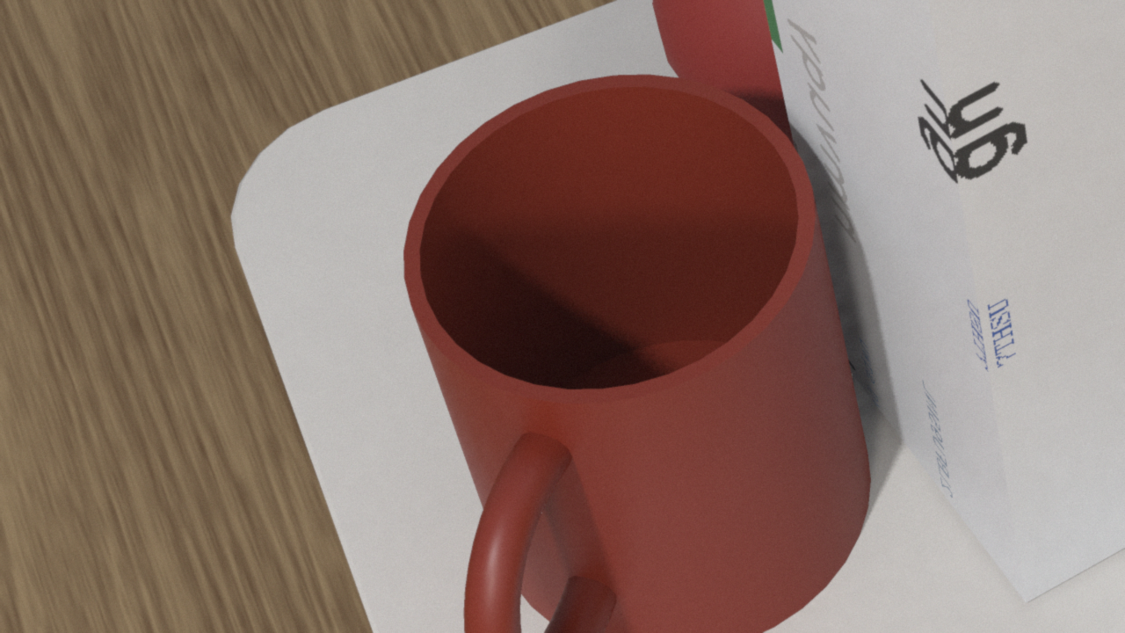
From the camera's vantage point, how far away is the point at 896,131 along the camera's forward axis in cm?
62.7

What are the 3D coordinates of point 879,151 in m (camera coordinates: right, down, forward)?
(0.054, -0.028, 0.644)

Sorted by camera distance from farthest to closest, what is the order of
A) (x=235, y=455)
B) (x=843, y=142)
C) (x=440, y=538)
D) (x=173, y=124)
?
(x=173, y=124)
(x=235, y=455)
(x=440, y=538)
(x=843, y=142)

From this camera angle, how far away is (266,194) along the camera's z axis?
80.3 cm

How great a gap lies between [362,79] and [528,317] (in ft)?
1.733

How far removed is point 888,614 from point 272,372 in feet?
1.629

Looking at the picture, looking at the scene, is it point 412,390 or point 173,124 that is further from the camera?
point 173,124

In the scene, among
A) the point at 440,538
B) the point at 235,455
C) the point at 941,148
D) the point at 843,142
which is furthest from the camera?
the point at 235,455

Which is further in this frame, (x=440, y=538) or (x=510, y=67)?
(x=510, y=67)

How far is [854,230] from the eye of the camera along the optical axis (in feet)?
2.252

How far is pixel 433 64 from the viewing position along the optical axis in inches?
49.13

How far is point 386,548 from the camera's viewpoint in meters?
0.741

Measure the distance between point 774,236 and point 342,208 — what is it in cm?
12.3

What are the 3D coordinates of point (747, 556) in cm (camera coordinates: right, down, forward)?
(3.4, 4.4, 69.4)

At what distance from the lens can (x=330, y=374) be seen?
770 mm

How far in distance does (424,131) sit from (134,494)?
0.384 metres

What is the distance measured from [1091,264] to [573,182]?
11.4cm

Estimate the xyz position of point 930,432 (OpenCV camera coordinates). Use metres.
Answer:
(0.069, 0.022, 0.709)

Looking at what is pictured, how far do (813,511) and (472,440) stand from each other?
6.6 centimetres

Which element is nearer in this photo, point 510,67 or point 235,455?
point 510,67

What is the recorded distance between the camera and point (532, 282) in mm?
725

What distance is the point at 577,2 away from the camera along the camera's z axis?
1253mm

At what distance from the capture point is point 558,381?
0.749 meters
